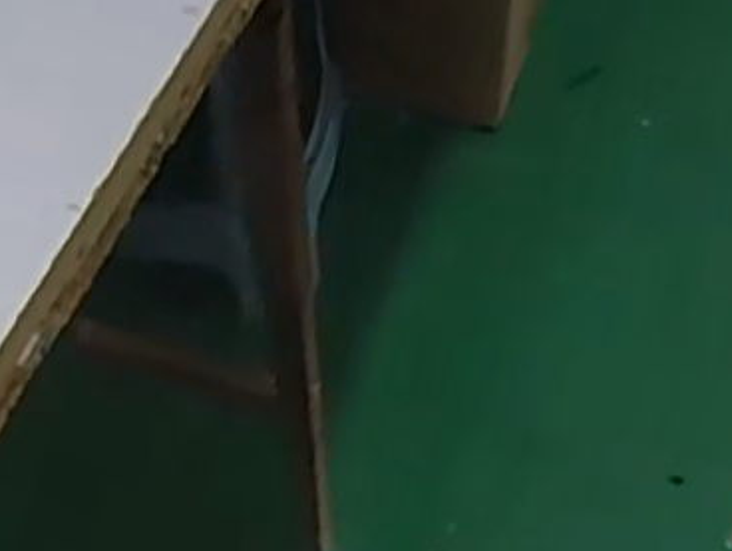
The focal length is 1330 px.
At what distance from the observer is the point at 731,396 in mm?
2215

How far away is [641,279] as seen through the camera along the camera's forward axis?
205.4 cm

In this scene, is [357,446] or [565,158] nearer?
[357,446]

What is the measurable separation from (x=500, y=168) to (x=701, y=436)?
2.169 ft

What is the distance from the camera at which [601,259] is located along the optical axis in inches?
78.35

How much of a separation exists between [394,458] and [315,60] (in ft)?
1.590

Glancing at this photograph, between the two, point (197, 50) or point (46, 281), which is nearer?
point (46, 281)

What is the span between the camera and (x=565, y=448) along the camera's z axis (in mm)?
2138

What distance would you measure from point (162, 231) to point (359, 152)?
36.2cm

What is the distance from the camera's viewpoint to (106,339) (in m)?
1.152

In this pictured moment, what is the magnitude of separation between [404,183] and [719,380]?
0.749 meters

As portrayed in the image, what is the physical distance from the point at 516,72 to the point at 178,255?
0.556 metres

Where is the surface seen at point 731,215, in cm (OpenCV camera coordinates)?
(55.0, -9.3, 207.2)

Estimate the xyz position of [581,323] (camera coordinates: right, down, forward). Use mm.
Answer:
(322, 69, 2054)

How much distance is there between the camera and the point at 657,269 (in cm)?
204.7

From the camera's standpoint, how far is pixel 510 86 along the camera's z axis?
1.737 meters

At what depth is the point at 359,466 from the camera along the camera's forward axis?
1.303 m

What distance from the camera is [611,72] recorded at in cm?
186.1

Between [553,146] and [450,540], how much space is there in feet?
2.340

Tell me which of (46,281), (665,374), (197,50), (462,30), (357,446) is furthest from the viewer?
(665,374)

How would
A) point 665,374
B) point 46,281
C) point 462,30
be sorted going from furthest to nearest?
point 665,374, point 462,30, point 46,281

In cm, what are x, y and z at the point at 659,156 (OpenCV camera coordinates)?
(41.3, -17.1, 192.2)

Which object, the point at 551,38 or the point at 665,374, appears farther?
the point at 665,374
